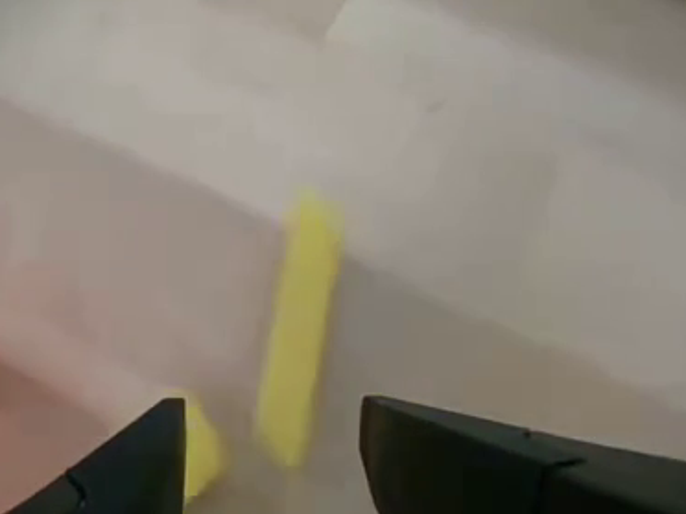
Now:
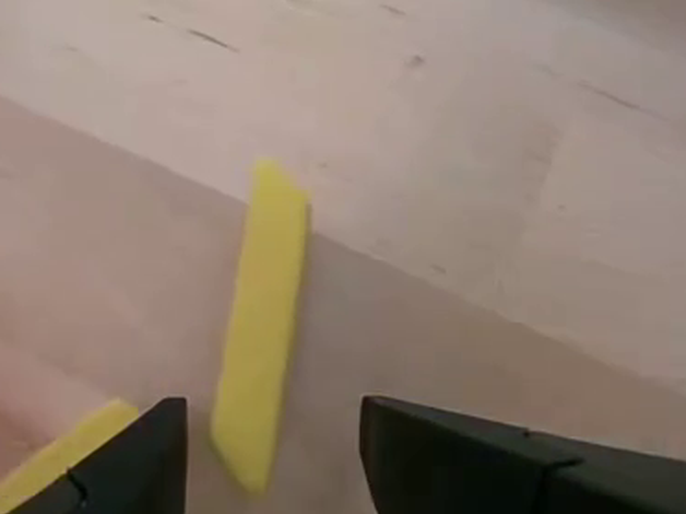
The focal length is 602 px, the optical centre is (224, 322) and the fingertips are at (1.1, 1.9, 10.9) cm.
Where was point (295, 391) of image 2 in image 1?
[326, 387]
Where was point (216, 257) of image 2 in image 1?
[258, 272]
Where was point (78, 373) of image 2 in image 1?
[137, 367]
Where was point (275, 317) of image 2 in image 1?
[309, 325]
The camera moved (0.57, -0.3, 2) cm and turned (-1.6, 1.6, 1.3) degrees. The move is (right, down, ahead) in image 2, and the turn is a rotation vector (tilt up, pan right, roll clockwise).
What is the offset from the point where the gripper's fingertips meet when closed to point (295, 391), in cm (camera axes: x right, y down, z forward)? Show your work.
Same point in image 1: (326, 387)
Lens distortion: small
With the camera's turn undone = (326, 387) rotated by (1.6, -1.6, -1.3) degrees = (310, 368)
Parallax in y = 368 - 391 = -23 px
Pixels from centre = 368 - 322 = 46 px
Depth = (focal length * move down - pixels from centre * move ahead) / parallax = (602 * (-0.3) - 46 * 2) / (-23) = (-180.6 - 92) / (-23) = -272.6 / (-23) = 11.9 cm
Right of the camera = (x - centre x) * depth / focal length = (295 - 224) * 11.9 / 602 = 1.4 cm
Down from the camera = (y - centre y) * depth / focal length = (391 - 322) * 11.9 / 602 = 1.4 cm
Offset = (right, down, depth) - fingertips = (1.4, 1.4, 11.9) - (1.1, 1.9, 10.9) = (0.3, -0.5, 1.0) cm
If I closed now, would that point be between the fingertips? maybe
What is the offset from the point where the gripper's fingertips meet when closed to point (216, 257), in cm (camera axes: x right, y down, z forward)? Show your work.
Same point in image 1: (258, 272)
Lens distortion: small
With the camera's turn undone = (258, 272) rotated by (1.6, -1.6, -1.3) degrees = (240, 255)
Parallax in x = 240 - 216 = 24 px
Pixels from centre = 240 - 224 = 16 px
Depth = (focal length * move right - pixels from centre * move ahead) / parallax = (602 * 0.57 - 16 * 2) / 24 = (343.14 - 32) / 24 = 311.14 / 24 = 13.0 cm
Right of the camera = (x - centre x) * depth / focal length = (216 - 224) * 13.0 / 602 = -0.2 cm
Down from the camera = (y - centre y) * depth / focal length = (257 - 322) * 13.0 / 602 = -1.4 cm
Offset = (right, down, depth) - fingertips = (-0.2, -1.4, 13.0) - (1.1, 1.9, 10.9) = (-1.3, -3.3, 2.1) cm
If I closed now, would that point be between the fingertips? no
